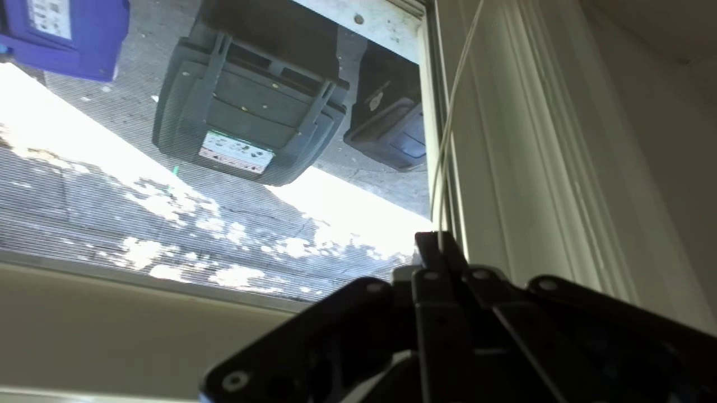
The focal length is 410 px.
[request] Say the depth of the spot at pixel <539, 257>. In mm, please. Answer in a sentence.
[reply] The camera is separated from the spot at pixel <539, 257> by 294 mm.
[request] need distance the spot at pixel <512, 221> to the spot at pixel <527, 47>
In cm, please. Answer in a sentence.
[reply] The 3D distance between the spot at pixel <512, 221> and the spot at pixel <527, 47> comes to 17.2 cm.
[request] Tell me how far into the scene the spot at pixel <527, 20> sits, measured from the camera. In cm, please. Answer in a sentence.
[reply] From the viewpoint of this photo, the spot at pixel <527, 20> is 39.1 cm away.
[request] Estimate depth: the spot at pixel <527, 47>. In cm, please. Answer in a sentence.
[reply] From the lens, the spot at pixel <527, 47> is about 37.3 cm away.
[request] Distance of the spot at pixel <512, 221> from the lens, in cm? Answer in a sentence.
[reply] The spot at pixel <512, 221> has a depth from the camera of 31.0 cm.
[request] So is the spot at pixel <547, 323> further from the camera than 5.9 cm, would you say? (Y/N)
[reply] Y
